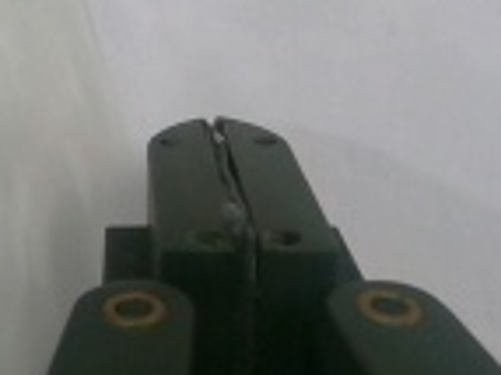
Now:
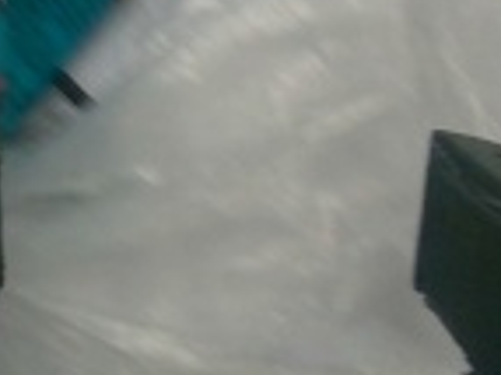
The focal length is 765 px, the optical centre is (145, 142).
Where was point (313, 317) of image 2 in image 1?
out of view
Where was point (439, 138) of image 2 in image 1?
on the gripper
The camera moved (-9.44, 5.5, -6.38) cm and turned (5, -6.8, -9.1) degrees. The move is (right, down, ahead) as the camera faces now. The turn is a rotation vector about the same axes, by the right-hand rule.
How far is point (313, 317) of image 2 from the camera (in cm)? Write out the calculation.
Same point in image 1: out of view, so can't triangulate
Depth by eye ≈ 16.2 cm
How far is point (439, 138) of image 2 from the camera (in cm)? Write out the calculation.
Same point in image 1: it moves with the camera, so can't triangulate
Depth by eye ≈ 9.8 cm
